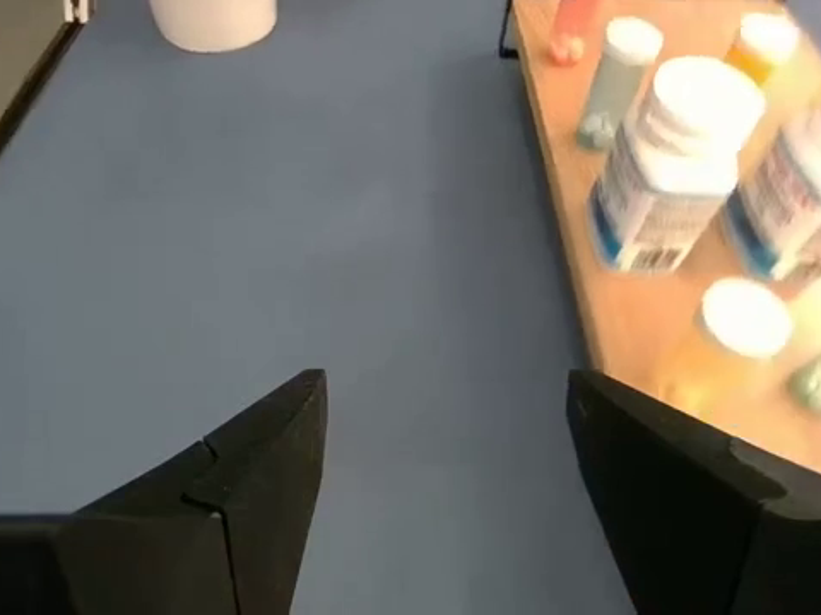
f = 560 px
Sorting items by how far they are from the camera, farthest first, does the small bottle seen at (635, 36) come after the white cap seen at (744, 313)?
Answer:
no
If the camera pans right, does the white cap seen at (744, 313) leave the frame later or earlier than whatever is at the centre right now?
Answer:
later
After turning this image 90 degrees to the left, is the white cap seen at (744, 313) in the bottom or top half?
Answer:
top
